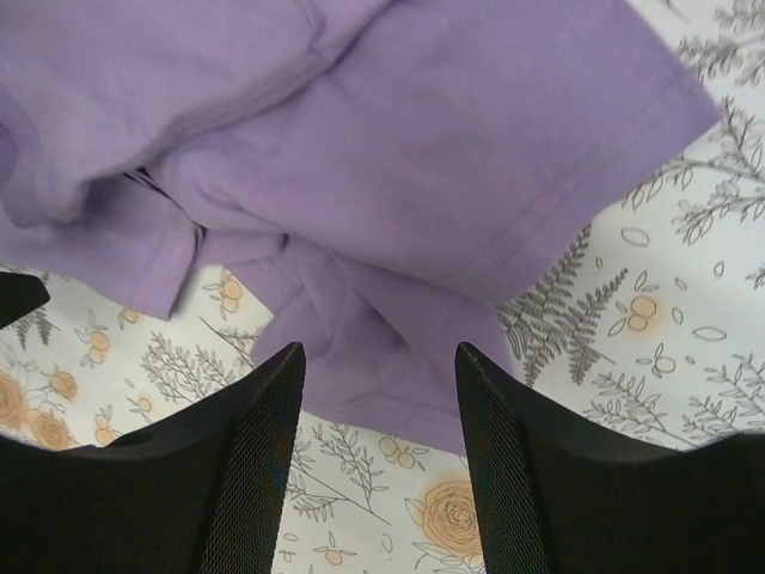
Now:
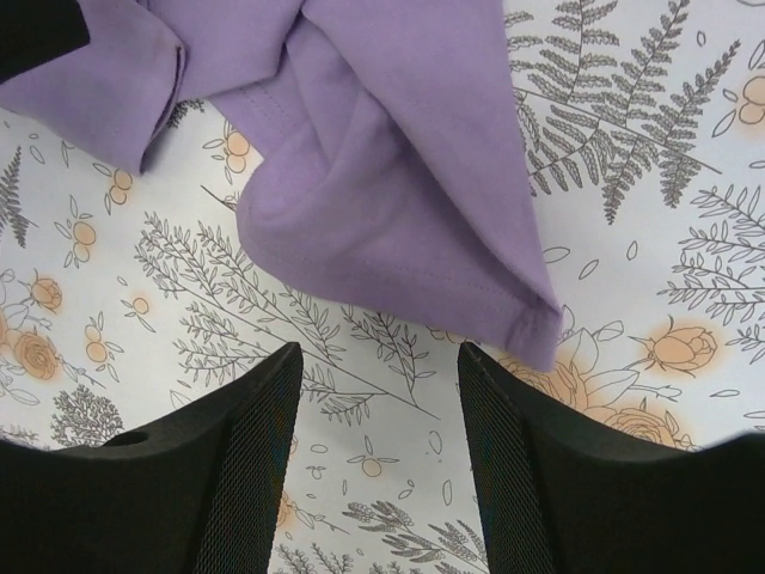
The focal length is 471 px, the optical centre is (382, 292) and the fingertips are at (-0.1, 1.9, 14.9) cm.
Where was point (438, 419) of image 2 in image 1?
[389, 524]
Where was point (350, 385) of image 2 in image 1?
[318, 489]
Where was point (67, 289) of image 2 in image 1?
[82, 384]
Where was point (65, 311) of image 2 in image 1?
[78, 401]
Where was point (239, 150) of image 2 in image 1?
[233, 294]
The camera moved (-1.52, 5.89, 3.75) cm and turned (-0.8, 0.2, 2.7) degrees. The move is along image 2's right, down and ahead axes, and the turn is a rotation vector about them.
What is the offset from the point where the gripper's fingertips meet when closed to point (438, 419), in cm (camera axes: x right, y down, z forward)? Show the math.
Match in image 1: (389, 524)
Lens distortion: small
Corrected for the turn = (389, 524) rotated by (0.8, -0.2, -2.7) degrees = (398, 515)
Shift in y = 515 - 419 = 96 px
Pixels from centre = 515 - 292 = 223 px
Depth = (focal length * move down - pixels from centre * move ahead) / shift = (471 * 5.89 - 223 * 3.75) / 96 = (2774.19 - 836.25) / 96 = 1937.94 / 96 = 20.2 cm
Right of the camera = (x - centre x) * depth / focal length = (438 - 382) * 20.2 / 471 = 2.4 cm
Down from the camera = (y - centre y) * depth / focal length = (419 - 292) * 20.2 / 471 = 5.4 cm
From the fingertips = (right, down, depth) - fingertips = (2.4, 5.4, 20.2) - (-0.1, 1.9, 14.9) = (2.5, 3.5, 5.3) cm
Would the fingertips close on that exact spot? no
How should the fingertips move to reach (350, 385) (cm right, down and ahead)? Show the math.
Match in image 1: (318, 489)
Lens distortion: small
Corrected for the turn = (318, 489) rotated by (0.8, -0.2, -2.7) degrees = (326, 484)
Shift in y = 484 - 385 = 99 px
Pixels from centre = 484 - 292 = 192 px
Depth = (focal length * move down - pixels from centre * move ahead) / shift = (471 * 5.89 - 192 * 3.75) / 99 = (2774.19 - 720) / 99 = 2054.19 / 99 = 20.7 cm
Right of the camera = (x - centre x) * depth / focal length = (350 - 382) * 20.7 / 471 = -1.4 cm
Down from the camera = (y - centre y) * depth / focal length = (385 - 292) * 20.7 / 471 = 4.1 cm
From the fingertips = (right, down, depth) - fingertips = (-1.4, 4.1, 20.7) - (-0.1, 1.9, 14.9) = (-1.3, 2.2, 5.8) cm
Would the fingertips close on that exact spot? no
